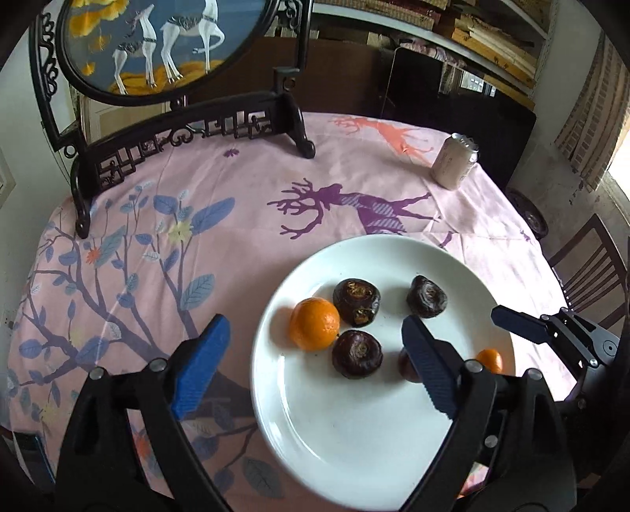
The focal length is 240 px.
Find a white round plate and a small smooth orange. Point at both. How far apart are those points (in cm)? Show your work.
White round plate: pixel (362, 441), depth: about 14.5 cm
Small smooth orange: pixel (314, 324), depth: about 16.4 cm
Gap across the image: about 10.7 cm
Depth gap = 16.4 - 14.5 = 1.9 cm
Distance = sqrt(gap across the image^2 + depth gap^2) = sqrt(10.7^2 + 1.9^2) = 10.9 cm
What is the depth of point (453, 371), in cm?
6.8
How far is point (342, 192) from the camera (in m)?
0.319
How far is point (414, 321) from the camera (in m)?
0.103
